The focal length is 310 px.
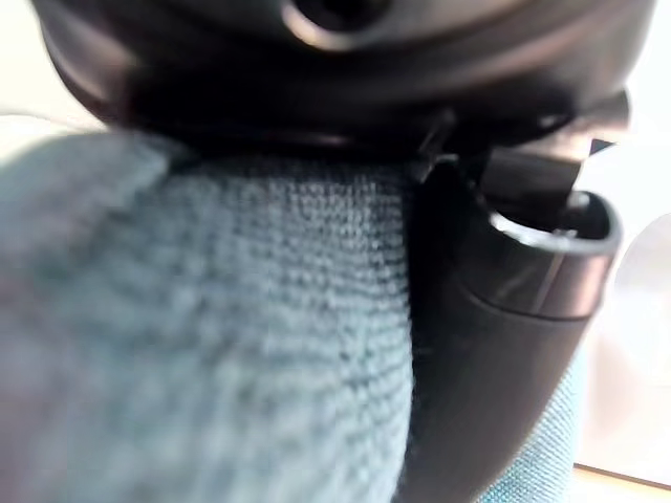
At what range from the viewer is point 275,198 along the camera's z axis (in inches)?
2.03

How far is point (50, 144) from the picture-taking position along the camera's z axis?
0.150 feet

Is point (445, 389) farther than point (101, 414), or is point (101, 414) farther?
point (445, 389)

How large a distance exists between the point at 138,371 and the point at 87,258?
0.69 inches

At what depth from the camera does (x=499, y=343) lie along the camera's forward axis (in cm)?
5.4

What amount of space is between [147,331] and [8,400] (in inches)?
0.63

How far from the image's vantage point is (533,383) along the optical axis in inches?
2.23

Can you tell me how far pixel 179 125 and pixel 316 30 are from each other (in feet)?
0.090

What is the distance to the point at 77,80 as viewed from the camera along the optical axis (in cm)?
4.8

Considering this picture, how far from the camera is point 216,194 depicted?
50 mm

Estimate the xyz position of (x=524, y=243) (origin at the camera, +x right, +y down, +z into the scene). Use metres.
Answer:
(0.026, -0.004, 0.047)

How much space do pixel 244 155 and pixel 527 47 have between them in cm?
4.3

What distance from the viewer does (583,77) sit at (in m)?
0.043

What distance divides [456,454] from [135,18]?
88 millimetres

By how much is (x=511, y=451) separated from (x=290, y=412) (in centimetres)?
4.8

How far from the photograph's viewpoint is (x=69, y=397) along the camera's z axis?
3.8cm

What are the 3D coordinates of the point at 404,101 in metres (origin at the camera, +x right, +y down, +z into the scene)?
(0.008, -0.024, 0.045)

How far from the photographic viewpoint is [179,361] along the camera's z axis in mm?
43

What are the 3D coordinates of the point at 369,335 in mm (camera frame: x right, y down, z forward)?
(4, 12, 54)
